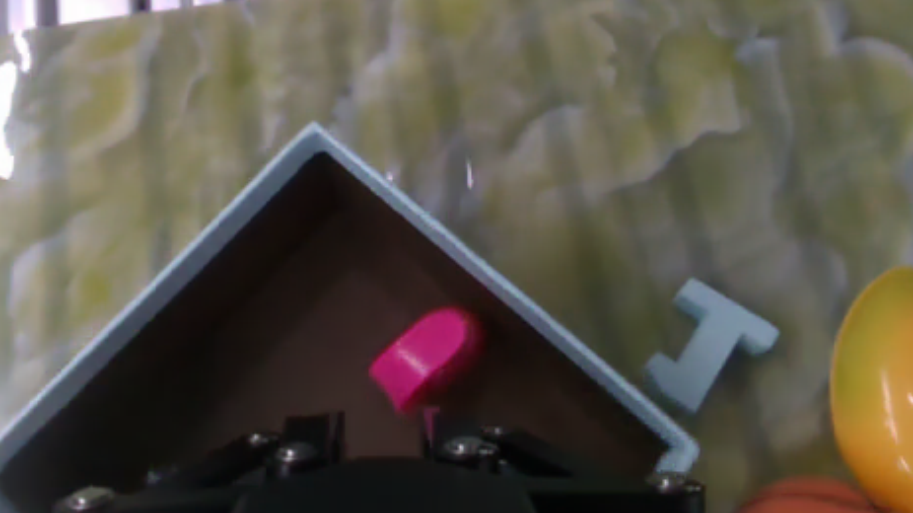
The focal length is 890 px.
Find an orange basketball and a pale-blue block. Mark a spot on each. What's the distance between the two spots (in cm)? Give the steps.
Orange basketball: pixel (811, 510), depth ≈ 24.8 cm
Pale-blue block: pixel (732, 326), depth ≈ 30.0 cm
Offset in the image plane ≈ 4.2 cm
Depth offset = 30.0 − 24.8 = 5.2 cm
Total distance = √(offset in the image plane² + depth offset²) = √(4.2² + 5.2²) = 6.7 cm
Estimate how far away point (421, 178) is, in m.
0.34
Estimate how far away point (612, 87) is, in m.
0.35
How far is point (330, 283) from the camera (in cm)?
32.9
